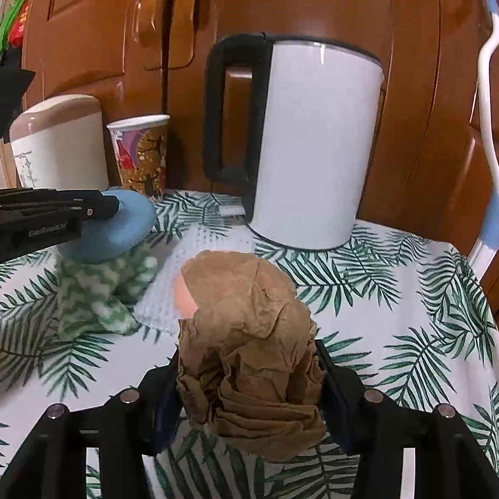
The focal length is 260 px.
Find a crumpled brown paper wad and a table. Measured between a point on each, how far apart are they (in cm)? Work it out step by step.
Crumpled brown paper wad: pixel (251, 361), depth ≈ 8.1 cm
Table: pixel (399, 297), depth ≈ 23.6 cm
Gap across the image ≈ 15.6 cm
Depth gap = 23.6 - 8.1 = 15.5 cm
Straight-line distance = √(gap across the image² + depth gap²) = √(15.6² + 15.5²) = 22.0 cm
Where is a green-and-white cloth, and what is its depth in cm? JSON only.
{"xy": [102, 292], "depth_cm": 17.7}
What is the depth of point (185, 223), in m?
0.319
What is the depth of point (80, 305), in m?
0.177
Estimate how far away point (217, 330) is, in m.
0.082
